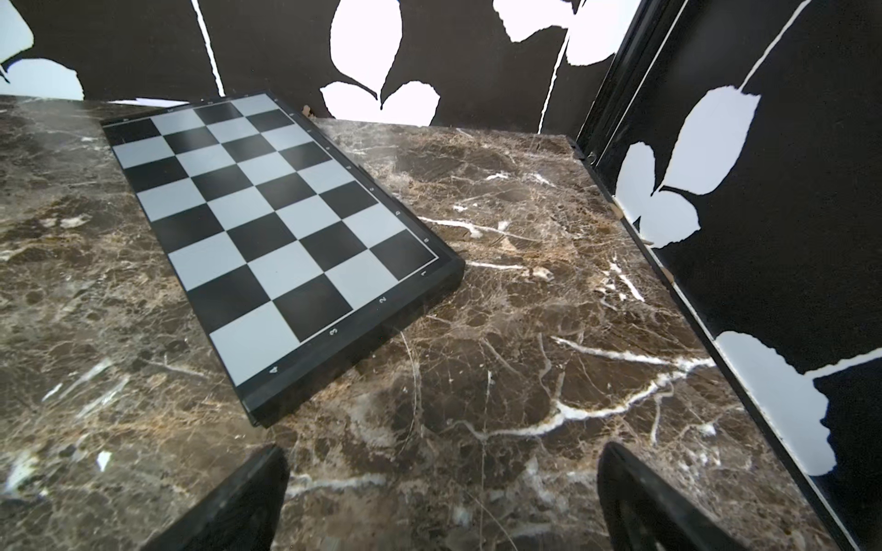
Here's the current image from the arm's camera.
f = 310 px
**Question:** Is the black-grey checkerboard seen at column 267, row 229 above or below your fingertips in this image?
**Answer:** Above.

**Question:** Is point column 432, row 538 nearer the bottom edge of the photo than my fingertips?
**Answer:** Yes.

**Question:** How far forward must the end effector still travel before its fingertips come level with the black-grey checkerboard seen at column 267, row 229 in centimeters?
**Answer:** Approx. 13.2 cm.

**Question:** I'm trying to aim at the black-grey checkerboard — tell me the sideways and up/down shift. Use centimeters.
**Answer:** 11.3 cm to the left, then 2.7 cm up.

